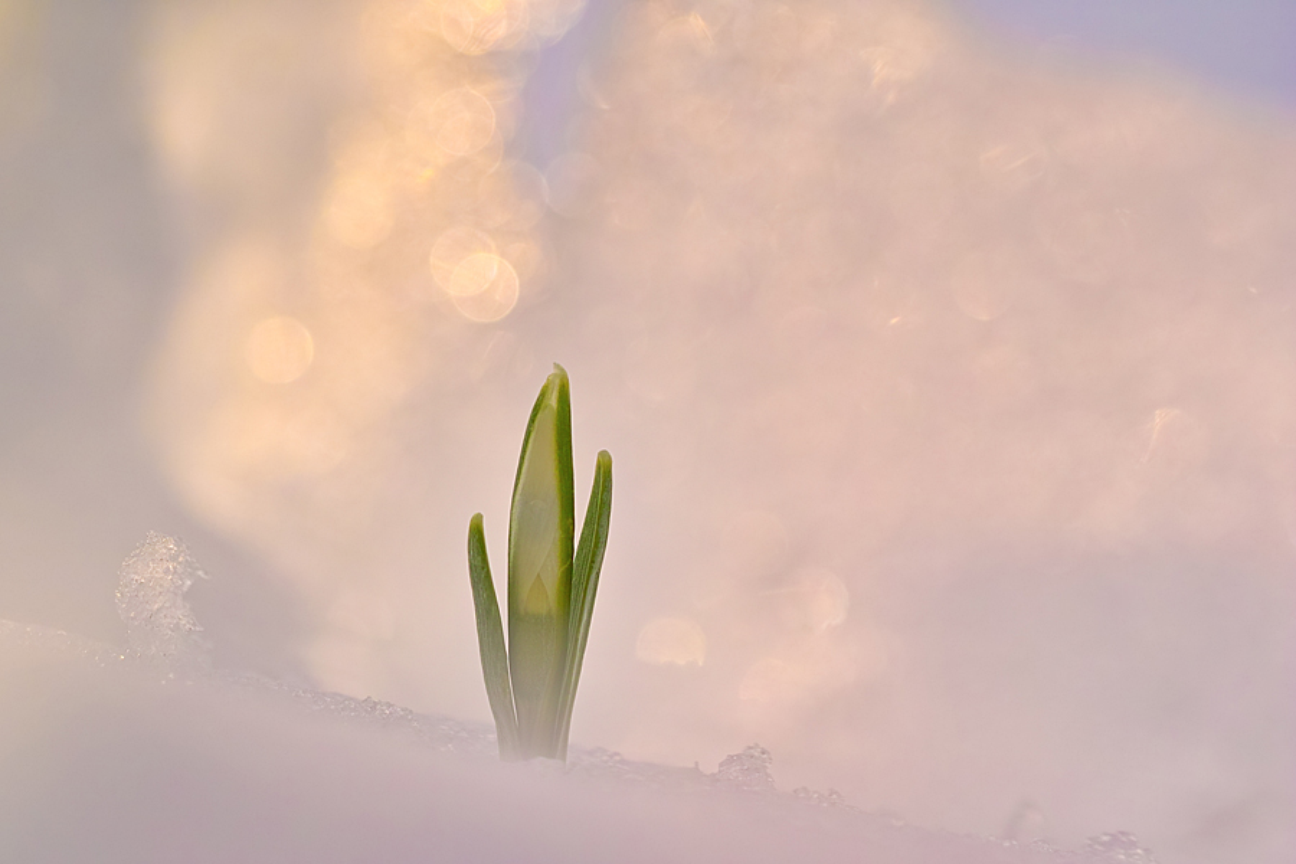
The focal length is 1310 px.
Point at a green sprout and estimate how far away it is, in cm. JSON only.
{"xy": [540, 585], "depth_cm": 14.8}
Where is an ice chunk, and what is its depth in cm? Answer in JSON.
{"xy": [160, 601], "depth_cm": 17.8}
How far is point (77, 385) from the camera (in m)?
0.242
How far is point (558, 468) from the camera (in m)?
0.148
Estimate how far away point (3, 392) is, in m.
0.232
